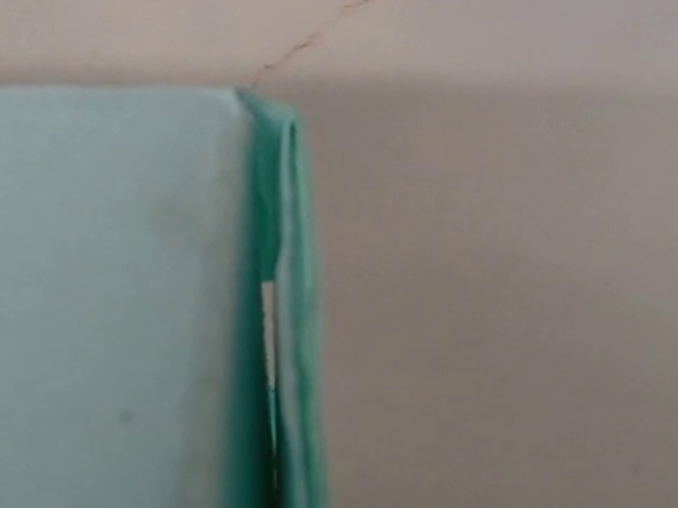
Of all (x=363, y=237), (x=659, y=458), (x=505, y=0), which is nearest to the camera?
(x=659, y=458)

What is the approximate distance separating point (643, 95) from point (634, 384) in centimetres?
7.4

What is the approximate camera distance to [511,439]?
6.05 inches

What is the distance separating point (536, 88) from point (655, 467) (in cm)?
9.7

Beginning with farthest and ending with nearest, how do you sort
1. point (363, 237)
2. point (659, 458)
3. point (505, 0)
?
1. point (505, 0)
2. point (363, 237)
3. point (659, 458)

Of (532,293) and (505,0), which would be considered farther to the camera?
(505,0)

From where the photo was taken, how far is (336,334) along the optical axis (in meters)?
0.168

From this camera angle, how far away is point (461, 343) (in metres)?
0.164

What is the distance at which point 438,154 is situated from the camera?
185 millimetres

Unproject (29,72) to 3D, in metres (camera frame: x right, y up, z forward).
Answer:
(-0.096, 0.057, 0.214)

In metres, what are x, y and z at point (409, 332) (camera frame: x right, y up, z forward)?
(0.016, -0.019, 0.166)

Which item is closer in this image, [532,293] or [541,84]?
[532,293]

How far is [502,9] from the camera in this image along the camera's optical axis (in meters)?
0.201

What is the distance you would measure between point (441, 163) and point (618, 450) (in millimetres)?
79

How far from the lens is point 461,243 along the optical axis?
17.4 centimetres

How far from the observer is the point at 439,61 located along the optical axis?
19.6 centimetres

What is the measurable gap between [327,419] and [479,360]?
3.7cm

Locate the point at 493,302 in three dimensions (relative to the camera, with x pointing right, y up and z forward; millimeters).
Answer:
(36, -12, 167)

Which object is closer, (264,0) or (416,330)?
(416,330)

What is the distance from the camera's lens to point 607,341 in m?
0.160

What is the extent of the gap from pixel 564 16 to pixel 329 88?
0.210 ft

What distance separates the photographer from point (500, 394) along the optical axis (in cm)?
15.8

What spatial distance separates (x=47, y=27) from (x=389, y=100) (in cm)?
11.4
